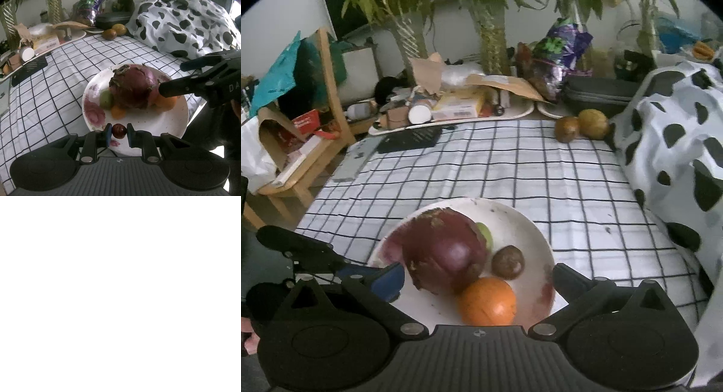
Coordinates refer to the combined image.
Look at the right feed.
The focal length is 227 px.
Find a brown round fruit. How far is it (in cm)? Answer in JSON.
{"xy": [508, 261], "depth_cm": 21.5}
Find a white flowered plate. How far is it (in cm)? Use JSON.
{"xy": [530, 229], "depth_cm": 23.2}
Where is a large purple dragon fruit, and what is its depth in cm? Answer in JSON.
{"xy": [446, 253], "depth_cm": 16.8}
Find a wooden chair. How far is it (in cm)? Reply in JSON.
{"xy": [333, 93], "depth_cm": 69.9}
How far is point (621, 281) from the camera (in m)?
0.196
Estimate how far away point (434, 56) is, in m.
0.550
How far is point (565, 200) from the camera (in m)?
0.285
